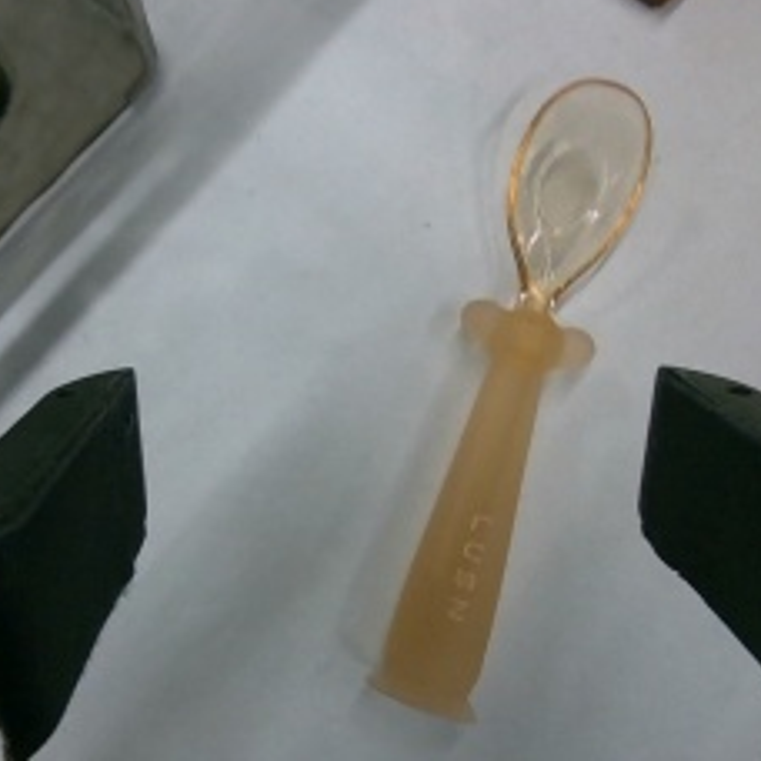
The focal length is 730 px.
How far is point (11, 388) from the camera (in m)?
0.148
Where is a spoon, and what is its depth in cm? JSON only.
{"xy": [585, 148], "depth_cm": 16.6}
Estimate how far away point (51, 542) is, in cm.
7.0
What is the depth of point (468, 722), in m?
0.143
